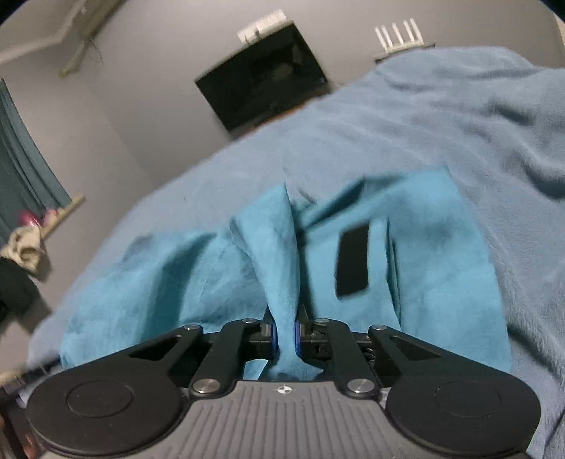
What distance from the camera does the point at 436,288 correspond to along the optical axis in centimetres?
15.4

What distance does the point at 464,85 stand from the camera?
0.290 metres

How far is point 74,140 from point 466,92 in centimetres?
256.4

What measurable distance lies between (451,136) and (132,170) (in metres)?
2.578

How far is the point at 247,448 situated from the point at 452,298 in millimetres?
153

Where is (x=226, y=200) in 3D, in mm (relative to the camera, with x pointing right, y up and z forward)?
(-118, 84, 525)

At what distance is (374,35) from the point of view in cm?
128.7

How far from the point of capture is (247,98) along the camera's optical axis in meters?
1.618

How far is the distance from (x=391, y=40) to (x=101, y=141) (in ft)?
8.284

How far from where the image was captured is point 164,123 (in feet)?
6.434

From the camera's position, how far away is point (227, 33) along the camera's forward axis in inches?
56.41

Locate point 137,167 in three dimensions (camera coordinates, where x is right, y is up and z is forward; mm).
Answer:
(-1440, 732, 2217)

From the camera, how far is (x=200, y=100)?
180.7 cm

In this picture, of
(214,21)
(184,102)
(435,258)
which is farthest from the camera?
(184,102)

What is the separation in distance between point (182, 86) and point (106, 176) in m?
1.016

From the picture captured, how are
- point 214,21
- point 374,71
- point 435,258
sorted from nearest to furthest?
1. point 435,258
2. point 374,71
3. point 214,21

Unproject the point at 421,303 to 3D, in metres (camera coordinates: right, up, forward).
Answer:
(0.090, -0.040, 0.154)

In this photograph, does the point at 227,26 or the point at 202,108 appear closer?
the point at 227,26

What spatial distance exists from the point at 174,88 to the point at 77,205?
1229 mm

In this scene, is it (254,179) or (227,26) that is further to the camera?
(227,26)

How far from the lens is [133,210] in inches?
44.58

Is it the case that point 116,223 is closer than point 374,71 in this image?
No

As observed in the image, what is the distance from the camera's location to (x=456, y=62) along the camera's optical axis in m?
0.367
